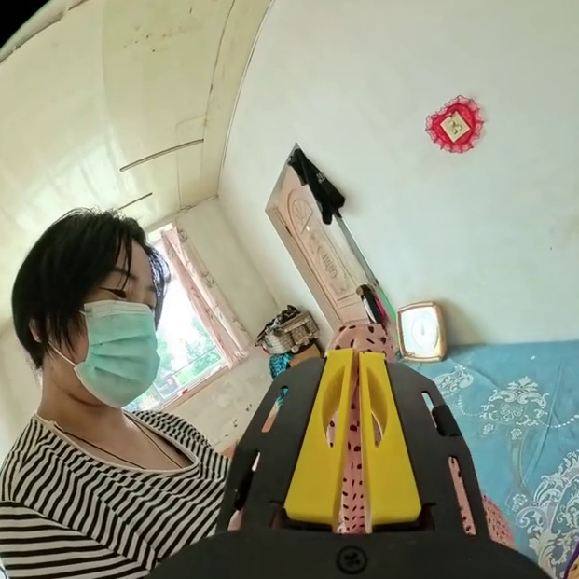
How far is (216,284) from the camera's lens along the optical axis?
4.222 m

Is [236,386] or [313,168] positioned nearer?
[313,168]

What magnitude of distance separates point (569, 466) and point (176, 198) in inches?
199.39

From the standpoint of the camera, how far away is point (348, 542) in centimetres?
3.5

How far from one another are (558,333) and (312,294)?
8.422 feet

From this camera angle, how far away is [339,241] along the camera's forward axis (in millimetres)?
2279

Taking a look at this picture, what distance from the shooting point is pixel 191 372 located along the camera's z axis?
3.813 metres

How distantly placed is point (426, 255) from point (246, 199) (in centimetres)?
287.8

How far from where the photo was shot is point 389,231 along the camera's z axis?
68.90 inches

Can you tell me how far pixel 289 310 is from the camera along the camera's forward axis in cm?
349.3

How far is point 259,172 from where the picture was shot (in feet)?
10.221

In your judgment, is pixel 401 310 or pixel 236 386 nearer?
pixel 401 310

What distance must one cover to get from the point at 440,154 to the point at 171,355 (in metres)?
4.101

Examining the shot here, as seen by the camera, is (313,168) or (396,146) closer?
(396,146)

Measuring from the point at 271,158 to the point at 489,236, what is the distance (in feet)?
7.632

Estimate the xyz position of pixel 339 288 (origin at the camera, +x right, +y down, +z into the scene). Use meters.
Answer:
(0.519, -0.020, 2.713)

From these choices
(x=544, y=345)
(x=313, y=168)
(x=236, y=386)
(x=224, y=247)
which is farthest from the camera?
(x=224, y=247)

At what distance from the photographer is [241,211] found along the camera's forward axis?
13.389 ft

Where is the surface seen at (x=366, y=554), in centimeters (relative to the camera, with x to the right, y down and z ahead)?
(1.2, 5.1, 3.1)

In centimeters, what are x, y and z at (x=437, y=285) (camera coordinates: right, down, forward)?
(94.8, -6.5, 152.8)

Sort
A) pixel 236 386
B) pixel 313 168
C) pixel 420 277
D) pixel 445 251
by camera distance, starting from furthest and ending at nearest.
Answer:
1. pixel 236 386
2. pixel 313 168
3. pixel 420 277
4. pixel 445 251

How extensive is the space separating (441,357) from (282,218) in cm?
247.3

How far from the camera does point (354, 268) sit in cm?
224.8
